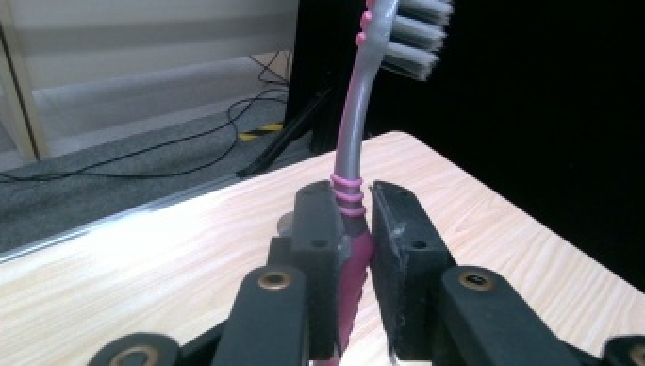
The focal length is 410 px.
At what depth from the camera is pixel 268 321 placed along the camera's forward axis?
61 millimetres

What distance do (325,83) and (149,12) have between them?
631mm

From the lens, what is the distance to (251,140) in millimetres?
1713

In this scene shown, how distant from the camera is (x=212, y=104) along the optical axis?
6.033 feet

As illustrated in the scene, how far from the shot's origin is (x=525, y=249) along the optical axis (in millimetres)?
431

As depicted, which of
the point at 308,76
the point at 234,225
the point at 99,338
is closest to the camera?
the point at 99,338

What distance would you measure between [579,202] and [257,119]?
1362mm

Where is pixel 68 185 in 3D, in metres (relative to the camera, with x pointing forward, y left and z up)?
(1.276, 0.807, -0.009)

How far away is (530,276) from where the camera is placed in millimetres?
402

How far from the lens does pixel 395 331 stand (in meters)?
0.082

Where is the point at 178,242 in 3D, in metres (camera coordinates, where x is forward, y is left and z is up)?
(0.344, 0.123, -0.051)

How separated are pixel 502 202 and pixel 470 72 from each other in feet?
1.621

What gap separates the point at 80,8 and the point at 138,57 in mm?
239

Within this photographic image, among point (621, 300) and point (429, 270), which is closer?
point (429, 270)

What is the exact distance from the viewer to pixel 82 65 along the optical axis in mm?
1270

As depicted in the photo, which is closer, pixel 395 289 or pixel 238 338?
pixel 238 338

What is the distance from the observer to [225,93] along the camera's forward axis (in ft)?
6.331

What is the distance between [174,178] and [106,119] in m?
0.426

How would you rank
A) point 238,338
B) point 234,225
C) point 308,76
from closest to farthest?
point 238,338 < point 234,225 < point 308,76

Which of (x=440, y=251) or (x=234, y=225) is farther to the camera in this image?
(x=234, y=225)

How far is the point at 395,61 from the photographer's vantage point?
0.311 ft

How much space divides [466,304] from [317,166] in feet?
1.336

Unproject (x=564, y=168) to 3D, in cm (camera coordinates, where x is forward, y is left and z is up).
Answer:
(79.9, -46.8, 2.7)
